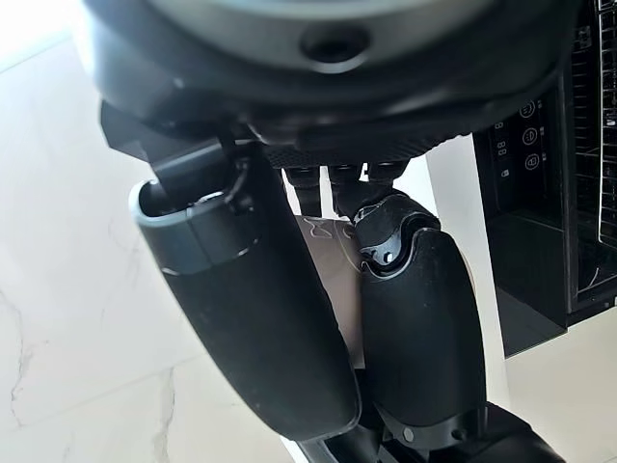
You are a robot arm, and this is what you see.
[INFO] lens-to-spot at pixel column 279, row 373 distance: 3.1 in
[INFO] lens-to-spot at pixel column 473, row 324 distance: 4.3 in
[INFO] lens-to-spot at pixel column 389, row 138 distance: 2.5 in
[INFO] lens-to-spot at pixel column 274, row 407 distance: 3.3 in
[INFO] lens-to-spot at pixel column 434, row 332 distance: 4.2 in
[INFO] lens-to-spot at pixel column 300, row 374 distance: 3.2 in
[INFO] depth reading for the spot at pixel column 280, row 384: 3.2 in
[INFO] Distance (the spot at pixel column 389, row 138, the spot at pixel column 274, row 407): 3.1 in
